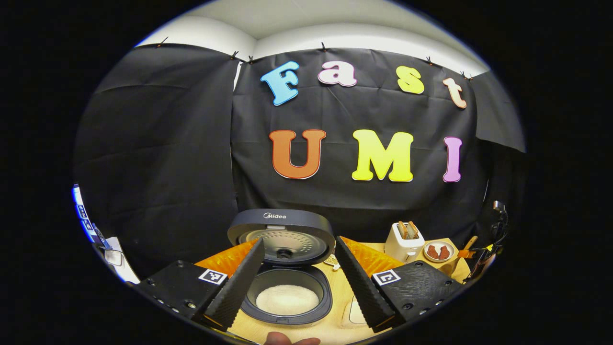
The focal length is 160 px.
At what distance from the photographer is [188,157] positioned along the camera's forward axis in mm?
604

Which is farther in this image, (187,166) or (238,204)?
(238,204)

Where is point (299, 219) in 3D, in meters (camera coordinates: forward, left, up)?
(0.228, 0.011, -0.082)

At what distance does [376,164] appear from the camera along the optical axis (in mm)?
705

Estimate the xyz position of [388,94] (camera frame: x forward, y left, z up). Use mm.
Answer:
(624, -439, 479)

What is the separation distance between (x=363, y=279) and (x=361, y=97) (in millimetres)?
841

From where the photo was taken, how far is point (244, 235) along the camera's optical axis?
24.8cm

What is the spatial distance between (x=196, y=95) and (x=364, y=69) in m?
0.953

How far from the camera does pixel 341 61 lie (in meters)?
0.644

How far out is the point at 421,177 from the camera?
632 millimetres

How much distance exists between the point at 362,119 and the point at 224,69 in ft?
3.033

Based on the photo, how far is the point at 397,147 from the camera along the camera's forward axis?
665 millimetres

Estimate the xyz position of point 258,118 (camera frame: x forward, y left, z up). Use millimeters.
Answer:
(803, 279, 363)

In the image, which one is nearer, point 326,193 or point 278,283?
point 278,283

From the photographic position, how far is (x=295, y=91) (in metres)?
0.747

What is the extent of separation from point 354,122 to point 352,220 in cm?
57.8

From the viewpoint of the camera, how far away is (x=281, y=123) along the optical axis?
2.594 ft

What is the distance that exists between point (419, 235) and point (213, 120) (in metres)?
1.145

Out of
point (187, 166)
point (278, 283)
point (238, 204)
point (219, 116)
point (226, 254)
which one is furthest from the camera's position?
point (238, 204)

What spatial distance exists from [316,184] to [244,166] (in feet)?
1.405

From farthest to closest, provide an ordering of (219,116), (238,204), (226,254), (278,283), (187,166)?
(238,204) > (219,116) > (187,166) > (278,283) > (226,254)

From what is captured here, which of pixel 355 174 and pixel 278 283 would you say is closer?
pixel 278 283

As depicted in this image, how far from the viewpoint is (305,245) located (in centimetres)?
29.8
